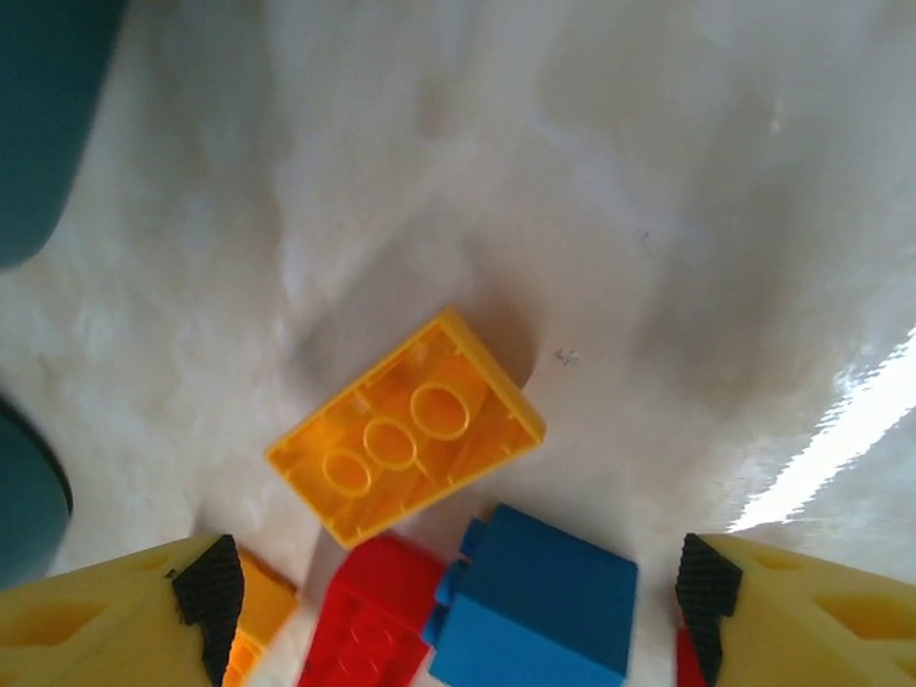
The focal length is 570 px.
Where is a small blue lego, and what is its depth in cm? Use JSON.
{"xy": [536, 614], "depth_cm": 12.1}
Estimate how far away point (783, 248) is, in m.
0.100
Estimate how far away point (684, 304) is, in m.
0.110
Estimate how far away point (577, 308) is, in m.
0.118
